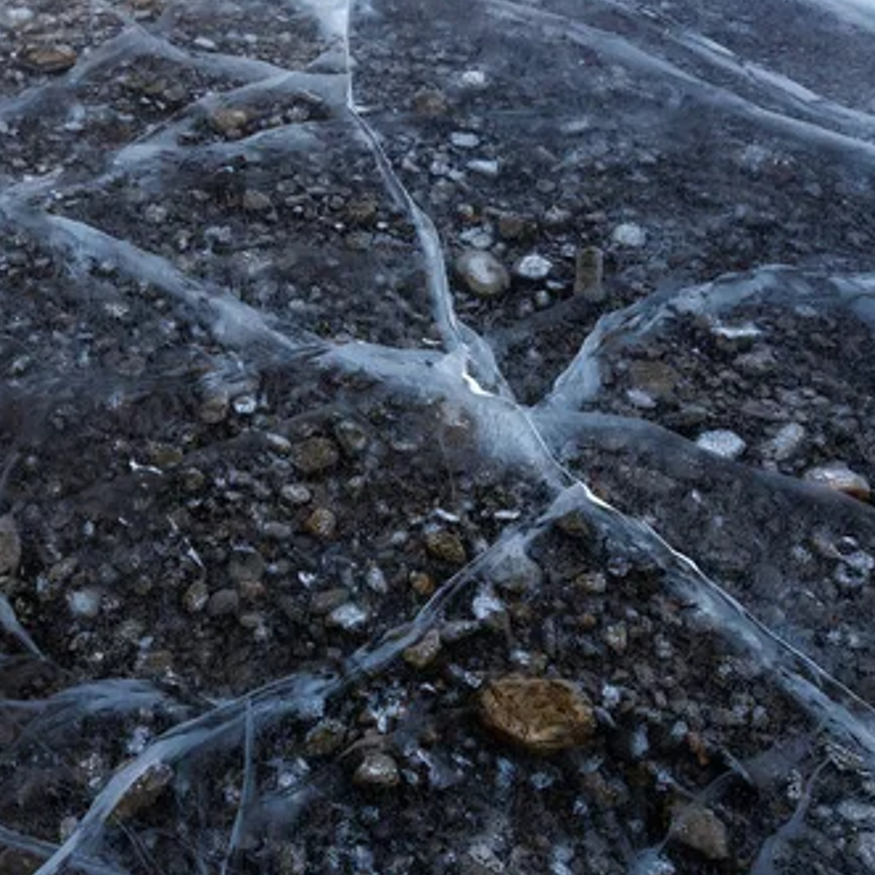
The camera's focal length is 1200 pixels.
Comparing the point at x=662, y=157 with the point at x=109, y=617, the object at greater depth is the point at x=662, y=157.
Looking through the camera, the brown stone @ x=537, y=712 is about 3.6 ft away.
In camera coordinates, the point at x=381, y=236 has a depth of 5.3 ft.
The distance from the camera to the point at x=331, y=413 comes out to 4.5 ft.
